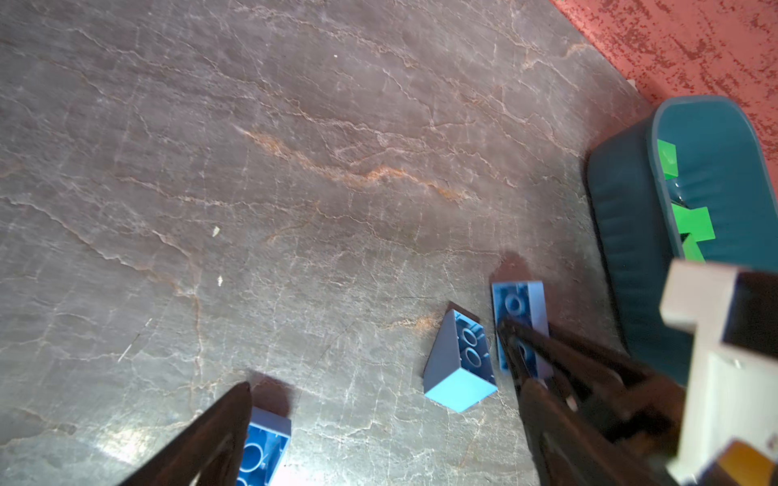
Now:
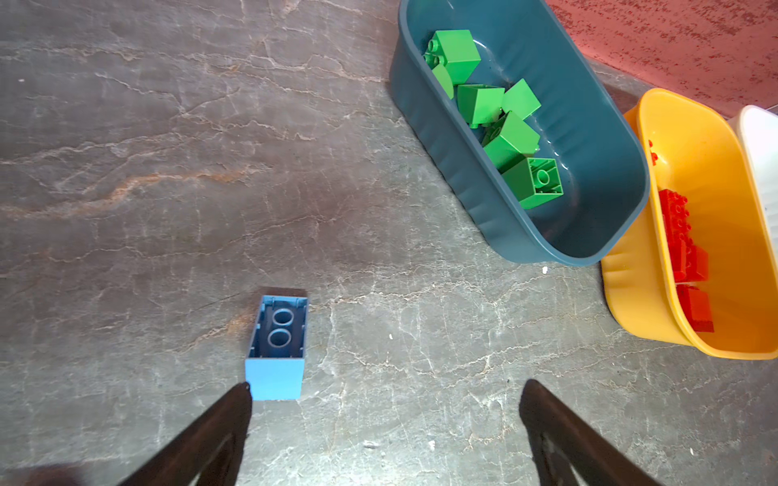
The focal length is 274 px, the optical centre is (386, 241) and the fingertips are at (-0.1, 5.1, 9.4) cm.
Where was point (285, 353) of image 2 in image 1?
[480, 374]
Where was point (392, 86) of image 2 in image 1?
[588, 167]
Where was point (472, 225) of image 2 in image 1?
[614, 318]
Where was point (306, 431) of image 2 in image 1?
[447, 441]
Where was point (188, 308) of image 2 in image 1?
[394, 293]
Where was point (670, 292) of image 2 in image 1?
out of view
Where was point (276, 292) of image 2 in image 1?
[459, 310]
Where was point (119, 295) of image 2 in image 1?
[352, 260]
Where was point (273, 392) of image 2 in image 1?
[448, 399]
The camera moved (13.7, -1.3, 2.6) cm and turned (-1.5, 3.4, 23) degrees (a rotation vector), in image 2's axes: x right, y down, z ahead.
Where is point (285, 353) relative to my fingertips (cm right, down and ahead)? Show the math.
In image 1: (480, 374)
Lens distortion: small
Corrected for the turn = (480, 374) rotated by (1.5, -3.4, -23) degrees = (503, 320)
Disparity in x = 503 - 285 = 218 px
Pixels from centre = 503 - 386 = 117 px
Depth = (focal length · move right - pixels from centre · move ahead) / disparity = (274 · 13.7 - 117 · 2.6) / 218 = (3753.8 - 304.2) / 218 = 3449.6 / 218 = 15.8 cm
Right of the camera ≈ -5.8 cm
Down from the camera ≈ 6.0 cm
Offset = (right, down, depth) - fingertips = (-5.8, 6.0, 15.8) - (-0.1, 5.1, 9.4) = (-5.7, 0.9, 6.4) cm
Would closing now pinch that exact spot? no
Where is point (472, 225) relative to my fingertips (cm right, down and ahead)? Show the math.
In image 1: (614, 318)
Lens distortion: small
Corrected for the turn = (614, 318) rotated by (1.5, -3.4, -23) degrees = (597, 220)
Disparity in x = 597 - 472 = 125 px
Pixels from centre = 597 - 386 = 211 px
Depth = (focal length · move right - pixels from centre · move ahead) / disparity = (274 · 13.7 - 211 · 2.6) / 125 = (3753.8 - 548.6) / 125 = 3205.2 / 125 = 25.6 cm
Right of the camera = (x - centre x) · depth / focal length = (472 - 386) · 25.6 / 274 = 8.0 cm
Down from the camera = (y - centre y) · depth / focal length = (225 - 241) · 25.6 / 274 = -1.5 cm
Offset = (right, down, depth) - fingertips = (8.0, -1.5, 25.6) - (-0.1, 5.1, 9.4) = (8.1, -6.6, 16.2) cm
Would closing now pinch that exact spot? no
